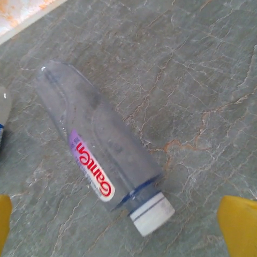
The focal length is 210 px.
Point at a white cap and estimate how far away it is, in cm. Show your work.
Pixel: (152, 214)
Edges: (136, 227), (169, 202)
Span in the image = √((169 − 136)² + (227 − 202)²) = 41 px
Physical span ≈ 3.0 cm
Depth = focal length × physical span ÷ span in the image = 210 × 3.0 ÷ 41 = 15.4 cm
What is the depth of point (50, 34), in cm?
29.2
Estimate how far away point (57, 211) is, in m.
0.21
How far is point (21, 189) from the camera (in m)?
0.23
